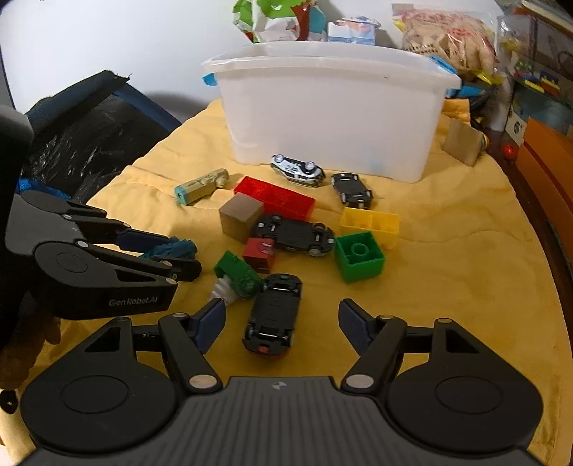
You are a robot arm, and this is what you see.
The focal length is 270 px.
camera depth of pixel (256, 137) = 30.2 centimeters.
pixel (284, 366) distance from lens = 16.2 centimeters.
depth to pixel (400, 210) = 25.6 centimeters.
estimated depth of pixel (412, 145) = 26.0 centimeters.
Euclidean distance pixel (321, 64) to pixel (400, 210) = 16.5 centimeters.
